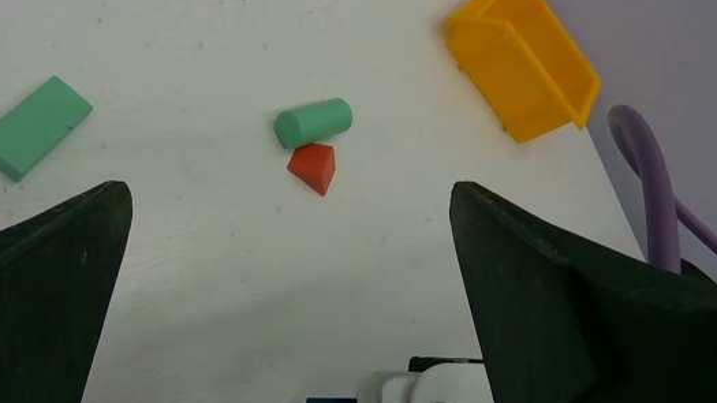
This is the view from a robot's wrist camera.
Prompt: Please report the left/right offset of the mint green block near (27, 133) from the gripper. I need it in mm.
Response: 149 mm to the left

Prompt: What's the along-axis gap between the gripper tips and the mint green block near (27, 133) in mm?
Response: 114 mm

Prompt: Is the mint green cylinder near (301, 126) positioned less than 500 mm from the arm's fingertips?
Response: yes

